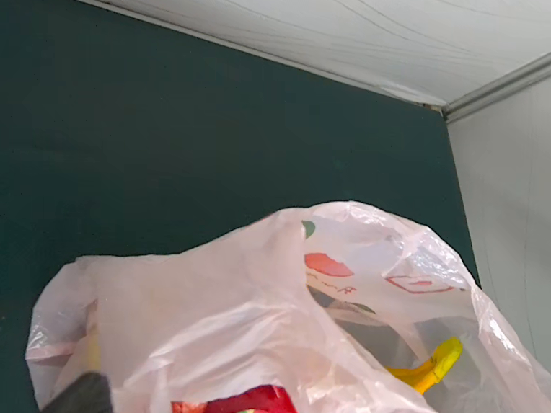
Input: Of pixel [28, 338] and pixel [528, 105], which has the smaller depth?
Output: Pixel [28, 338] is in front.
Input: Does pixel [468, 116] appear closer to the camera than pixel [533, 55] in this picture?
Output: No.
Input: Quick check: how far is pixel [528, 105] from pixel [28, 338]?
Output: Roughly 31.9 in.
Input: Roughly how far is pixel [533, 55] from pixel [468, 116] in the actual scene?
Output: Looks like 7.7 in.
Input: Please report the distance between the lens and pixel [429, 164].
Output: Approximately 32.8 in.
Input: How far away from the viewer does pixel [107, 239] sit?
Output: Approximately 19.7 in.
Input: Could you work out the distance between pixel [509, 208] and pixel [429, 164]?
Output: About 6.8 in apart.
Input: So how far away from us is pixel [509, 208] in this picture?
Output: It's about 33.3 in away.
